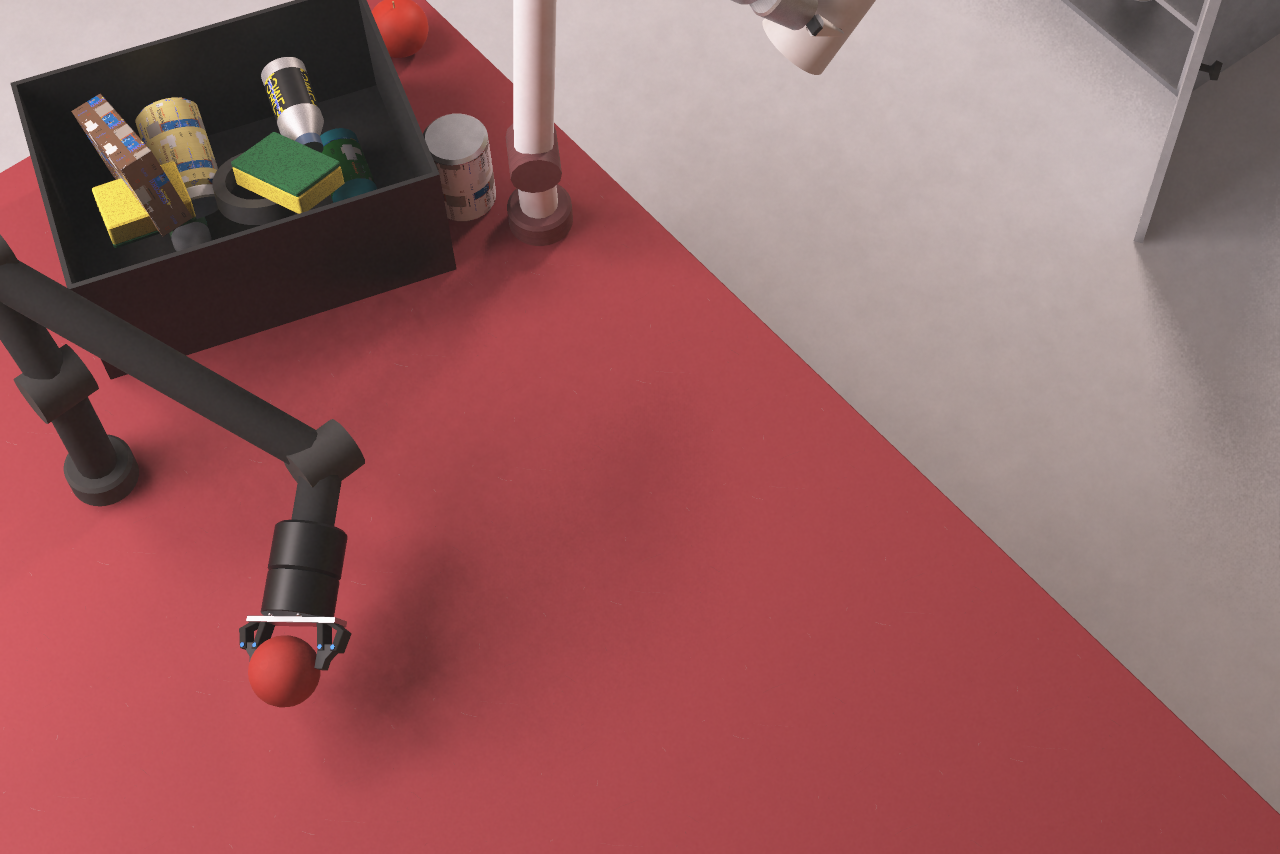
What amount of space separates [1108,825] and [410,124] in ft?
3.371

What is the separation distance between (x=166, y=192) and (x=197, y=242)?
0.136m

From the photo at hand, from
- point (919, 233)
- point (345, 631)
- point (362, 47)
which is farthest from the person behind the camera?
point (919, 233)

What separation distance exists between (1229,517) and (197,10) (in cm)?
185.5

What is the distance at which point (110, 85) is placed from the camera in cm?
218.2

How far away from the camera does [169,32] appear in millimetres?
3237

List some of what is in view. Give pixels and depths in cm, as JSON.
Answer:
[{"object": "jar", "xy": [182, 146], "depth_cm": 213.5}, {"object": "bottle", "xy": [293, 101], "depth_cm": 214.0}]

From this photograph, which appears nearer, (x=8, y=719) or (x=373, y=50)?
(x=8, y=719)

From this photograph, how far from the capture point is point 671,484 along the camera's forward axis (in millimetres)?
2043

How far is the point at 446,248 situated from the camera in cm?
215.8

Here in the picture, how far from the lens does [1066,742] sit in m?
1.882

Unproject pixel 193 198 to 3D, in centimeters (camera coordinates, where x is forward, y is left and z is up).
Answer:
(212.7, 48.9, 25.0)

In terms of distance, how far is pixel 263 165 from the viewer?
6.840ft

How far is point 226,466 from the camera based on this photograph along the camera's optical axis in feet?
6.785

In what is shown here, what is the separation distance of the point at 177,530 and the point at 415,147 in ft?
1.612

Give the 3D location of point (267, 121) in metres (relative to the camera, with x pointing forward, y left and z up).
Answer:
(2.312, 0.444, 0.364)

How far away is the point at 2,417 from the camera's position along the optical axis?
210.8cm

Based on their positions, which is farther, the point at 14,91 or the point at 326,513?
the point at 14,91
